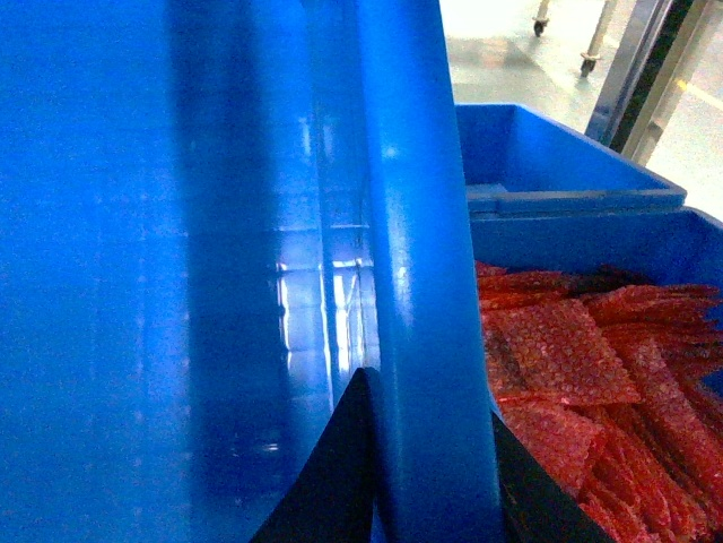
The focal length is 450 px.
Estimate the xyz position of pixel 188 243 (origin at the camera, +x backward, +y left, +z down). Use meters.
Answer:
(-0.216, 0.087, -0.018)

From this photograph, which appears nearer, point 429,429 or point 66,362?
point 429,429

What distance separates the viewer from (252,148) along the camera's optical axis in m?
0.222

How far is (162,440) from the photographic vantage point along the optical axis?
7.82 inches

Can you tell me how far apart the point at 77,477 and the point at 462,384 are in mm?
204

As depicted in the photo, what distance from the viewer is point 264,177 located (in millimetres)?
224

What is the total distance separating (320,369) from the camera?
0.712ft

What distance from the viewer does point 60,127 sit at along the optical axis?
0.742 ft

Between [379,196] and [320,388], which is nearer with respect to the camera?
[379,196]

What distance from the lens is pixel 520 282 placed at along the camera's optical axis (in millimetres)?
490

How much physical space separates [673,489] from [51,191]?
0.428 m

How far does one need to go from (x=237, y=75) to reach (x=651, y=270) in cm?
53.7

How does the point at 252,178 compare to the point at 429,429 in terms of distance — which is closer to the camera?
the point at 429,429

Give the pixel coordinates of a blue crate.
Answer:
[588,238]

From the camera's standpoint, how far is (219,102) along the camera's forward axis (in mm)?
225

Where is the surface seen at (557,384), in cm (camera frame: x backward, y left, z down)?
(-38.0, -15.8, 8.7)

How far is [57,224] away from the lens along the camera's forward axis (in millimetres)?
215

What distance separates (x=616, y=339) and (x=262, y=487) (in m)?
0.363
